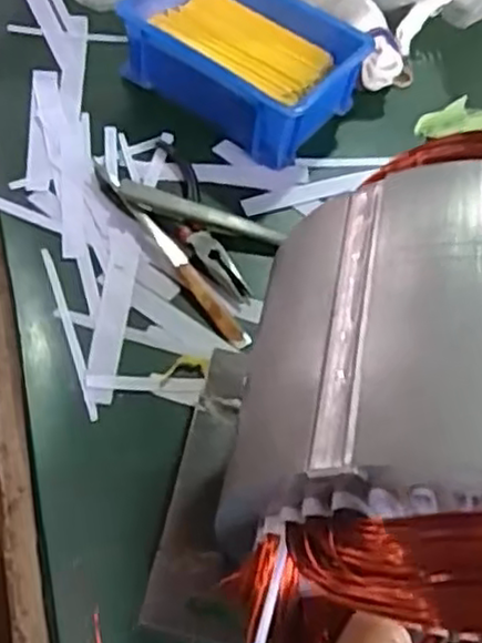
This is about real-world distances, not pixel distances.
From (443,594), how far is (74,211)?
341 mm

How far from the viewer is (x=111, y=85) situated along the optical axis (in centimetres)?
51.0

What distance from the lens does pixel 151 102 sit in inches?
19.96

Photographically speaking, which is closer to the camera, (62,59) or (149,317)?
(149,317)

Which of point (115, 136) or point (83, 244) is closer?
point (83, 244)

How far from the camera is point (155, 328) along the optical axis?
0.416 meters

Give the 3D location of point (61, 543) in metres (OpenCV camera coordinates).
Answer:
(-0.085, 0.104, 0.358)

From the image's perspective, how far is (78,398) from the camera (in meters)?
0.389

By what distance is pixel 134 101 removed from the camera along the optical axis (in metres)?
0.508

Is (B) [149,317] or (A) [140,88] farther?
(A) [140,88]

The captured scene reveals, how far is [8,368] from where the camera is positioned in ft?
1.324

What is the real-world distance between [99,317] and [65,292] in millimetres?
27

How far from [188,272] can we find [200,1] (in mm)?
217

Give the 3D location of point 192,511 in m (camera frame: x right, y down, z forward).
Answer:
(-0.022, 0.084, 0.338)

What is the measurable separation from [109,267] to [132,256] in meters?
0.016

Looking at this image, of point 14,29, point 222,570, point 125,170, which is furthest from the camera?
point 14,29

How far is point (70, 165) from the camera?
1.547 ft

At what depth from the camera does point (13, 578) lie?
0.347m

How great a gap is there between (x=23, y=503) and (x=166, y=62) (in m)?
0.290

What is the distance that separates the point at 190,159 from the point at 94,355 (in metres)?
0.159

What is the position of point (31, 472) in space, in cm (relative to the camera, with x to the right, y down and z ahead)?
(-10.4, 7.5, 37.4)

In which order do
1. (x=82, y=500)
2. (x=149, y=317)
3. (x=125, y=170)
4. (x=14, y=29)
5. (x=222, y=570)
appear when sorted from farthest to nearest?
1. (x=14, y=29)
2. (x=125, y=170)
3. (x=149, y=317)
4. (x=82, y=500)
5. (x=222, y=570)

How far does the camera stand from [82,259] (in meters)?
0.434
